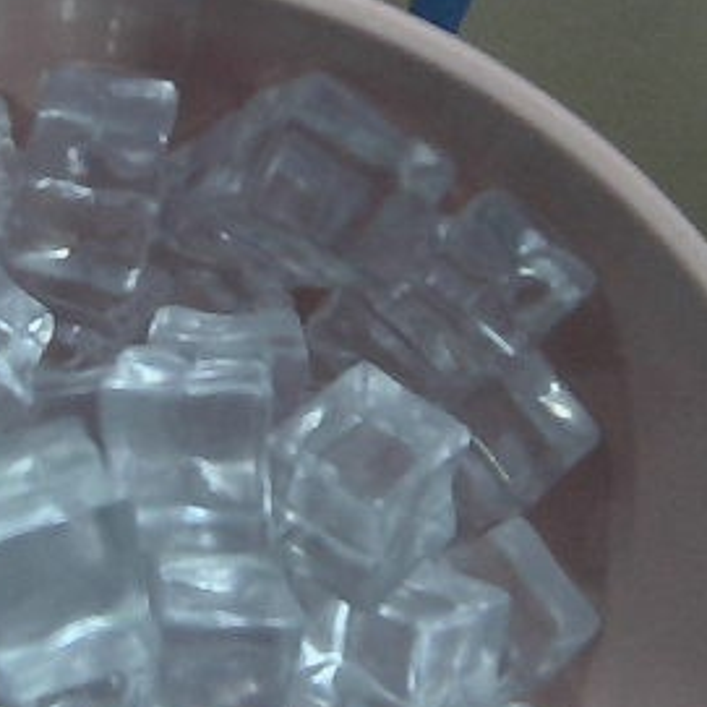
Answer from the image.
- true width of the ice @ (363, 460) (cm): 2.9
